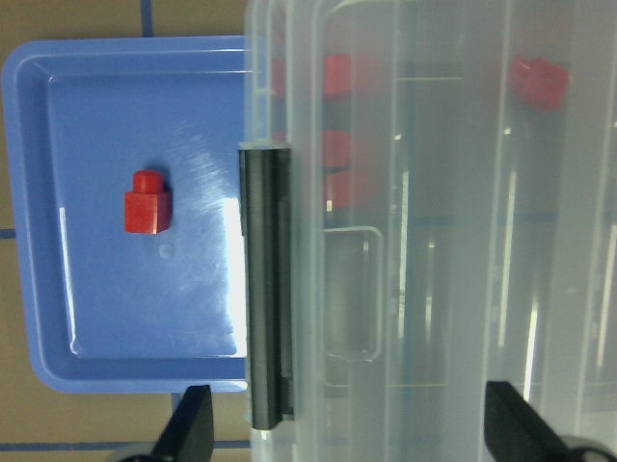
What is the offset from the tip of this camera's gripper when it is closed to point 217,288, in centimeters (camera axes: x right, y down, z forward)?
(-10.6, -0.2, 28.5)

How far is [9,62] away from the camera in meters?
0.390

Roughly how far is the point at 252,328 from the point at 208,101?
0.240m

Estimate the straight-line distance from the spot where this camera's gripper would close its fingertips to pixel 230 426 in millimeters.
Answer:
357

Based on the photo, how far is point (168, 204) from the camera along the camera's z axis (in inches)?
16.77

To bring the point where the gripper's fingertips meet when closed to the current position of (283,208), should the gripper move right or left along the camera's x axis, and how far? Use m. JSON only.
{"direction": "left", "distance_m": 0.028}

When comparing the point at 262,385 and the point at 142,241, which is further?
the point at 142,241

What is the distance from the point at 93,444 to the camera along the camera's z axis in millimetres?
481

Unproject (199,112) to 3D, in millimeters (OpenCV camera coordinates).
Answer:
(-105, -113, 418)

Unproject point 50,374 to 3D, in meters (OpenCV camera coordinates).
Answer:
(-0.255, 0.140, 0.437)

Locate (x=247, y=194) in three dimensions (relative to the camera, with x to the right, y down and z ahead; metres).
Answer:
(-0.036, -0.022, 0.255)

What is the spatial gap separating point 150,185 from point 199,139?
0.204 feet

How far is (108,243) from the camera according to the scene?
441mm

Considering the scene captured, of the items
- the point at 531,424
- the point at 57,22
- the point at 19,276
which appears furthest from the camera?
the point at 19,276

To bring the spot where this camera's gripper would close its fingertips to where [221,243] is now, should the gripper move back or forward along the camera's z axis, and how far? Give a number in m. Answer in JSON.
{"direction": "forward", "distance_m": 0.278}

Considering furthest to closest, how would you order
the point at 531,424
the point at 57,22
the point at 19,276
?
the point at 19,276 → the point at 57,22 → the point at 531,424

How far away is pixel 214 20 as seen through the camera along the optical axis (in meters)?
0.404

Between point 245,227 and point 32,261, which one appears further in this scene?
point 32,261

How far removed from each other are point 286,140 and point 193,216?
0.682ft

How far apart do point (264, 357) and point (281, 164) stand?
116mm

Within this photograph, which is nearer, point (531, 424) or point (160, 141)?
point (531, 424)

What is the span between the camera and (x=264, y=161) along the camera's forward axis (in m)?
0.250

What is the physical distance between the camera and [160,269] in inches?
17.48

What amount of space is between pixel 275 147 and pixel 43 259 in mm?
303

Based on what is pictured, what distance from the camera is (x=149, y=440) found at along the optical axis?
47.9cm

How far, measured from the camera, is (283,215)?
0.261 metres

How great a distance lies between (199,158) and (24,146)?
0.507ft
